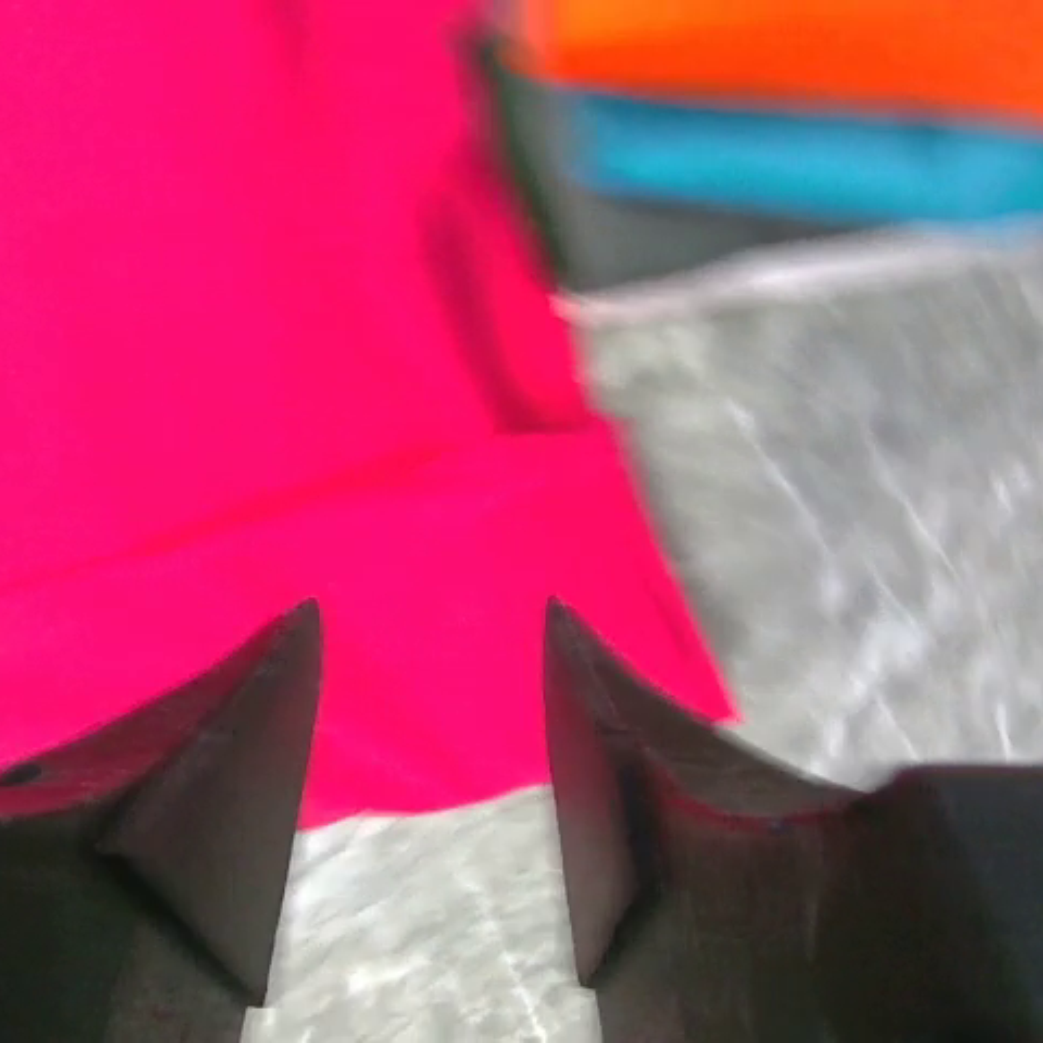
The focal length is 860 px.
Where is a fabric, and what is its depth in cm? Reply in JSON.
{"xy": [105, 390], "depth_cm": 29.4}
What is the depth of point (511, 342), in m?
0.289
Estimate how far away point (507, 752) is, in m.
0.310
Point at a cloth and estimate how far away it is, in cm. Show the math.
Position in the image: (820, 168)
Endpoints: (844, 220), (853, 118)
Apparent size = √((853 − 844)² + (220 − 118)²) = 102 px
Physical size ≈ 2.4 cm
Distance from the camera = focal length × physical size / apparent size = 860 × 2.4 / 102 = 20.2 cm
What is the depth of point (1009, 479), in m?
0.307
